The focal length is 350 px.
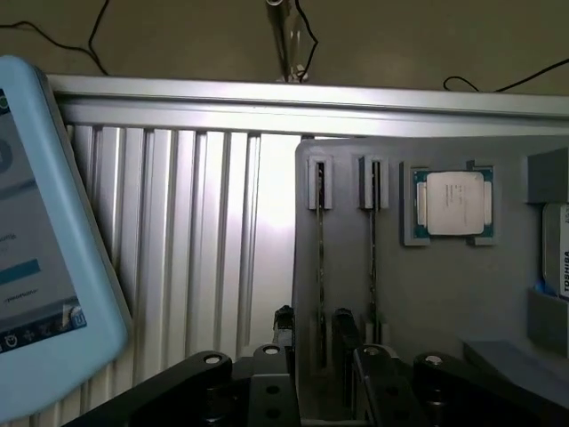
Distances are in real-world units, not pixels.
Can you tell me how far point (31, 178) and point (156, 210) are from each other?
3.15 inches

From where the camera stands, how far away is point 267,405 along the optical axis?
7.7 cm

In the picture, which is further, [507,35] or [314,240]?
[507,35]

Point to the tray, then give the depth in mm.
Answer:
(428, 293), 245 mm

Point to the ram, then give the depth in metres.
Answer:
(319, 259), 0.247 metres

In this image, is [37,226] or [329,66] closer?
[37,226]

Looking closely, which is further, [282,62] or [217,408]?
[282,62]

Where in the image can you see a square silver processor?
[453, 204]

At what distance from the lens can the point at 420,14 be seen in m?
1.106

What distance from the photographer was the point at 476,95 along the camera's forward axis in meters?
0.246

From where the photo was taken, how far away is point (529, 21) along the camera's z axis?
3.574ft

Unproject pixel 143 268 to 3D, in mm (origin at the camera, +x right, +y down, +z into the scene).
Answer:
(-106, 38, 264)

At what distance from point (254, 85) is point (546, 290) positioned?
24.6cm

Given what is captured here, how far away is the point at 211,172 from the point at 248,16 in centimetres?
109.2

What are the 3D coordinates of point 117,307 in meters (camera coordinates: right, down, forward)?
(-0.110, 0.059, 0.230)

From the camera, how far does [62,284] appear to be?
0.737 feet

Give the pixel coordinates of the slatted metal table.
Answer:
(187, 249)

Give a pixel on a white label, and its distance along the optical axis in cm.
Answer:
(564, 255), 21.4 cm

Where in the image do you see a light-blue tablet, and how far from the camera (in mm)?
(44, 249), 224 mm

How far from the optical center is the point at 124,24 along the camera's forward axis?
116.4cm

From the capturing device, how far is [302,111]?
0.842 feet

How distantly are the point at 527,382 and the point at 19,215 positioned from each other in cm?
31.7

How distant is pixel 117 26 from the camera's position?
3.824 ft
